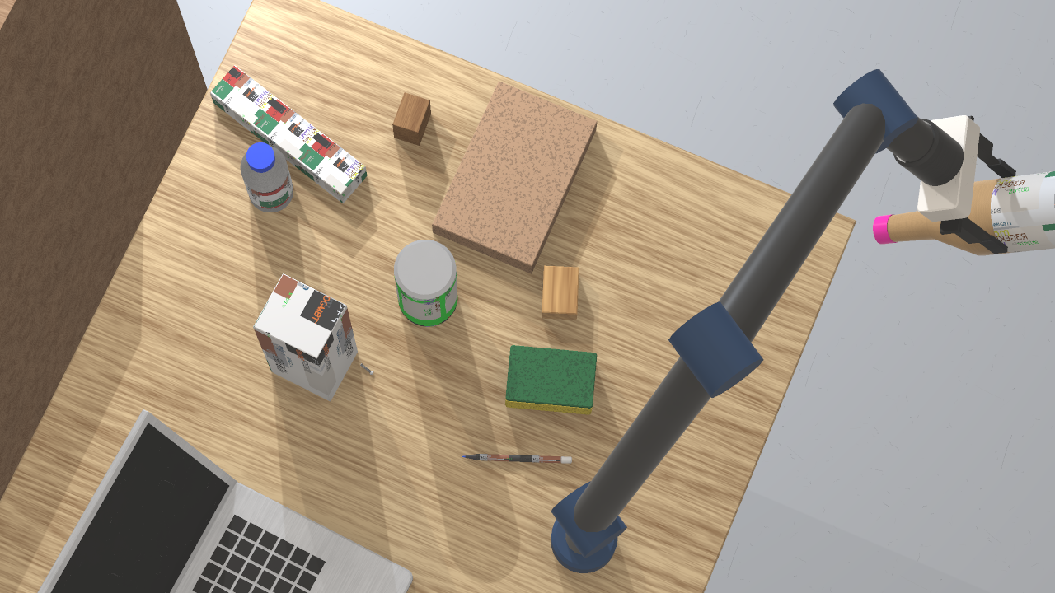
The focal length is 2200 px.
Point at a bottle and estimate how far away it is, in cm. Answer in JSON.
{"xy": [266, 178], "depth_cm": 237.2}
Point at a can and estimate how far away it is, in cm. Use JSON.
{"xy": [426, 282], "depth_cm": 231.8}
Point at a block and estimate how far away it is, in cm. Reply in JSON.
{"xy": [560, 292], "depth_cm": 241.8}
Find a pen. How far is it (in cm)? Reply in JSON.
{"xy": [520, 458], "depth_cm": 238.6}
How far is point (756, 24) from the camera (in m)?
3.409
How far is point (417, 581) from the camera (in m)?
2.356
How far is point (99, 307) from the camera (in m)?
2.431
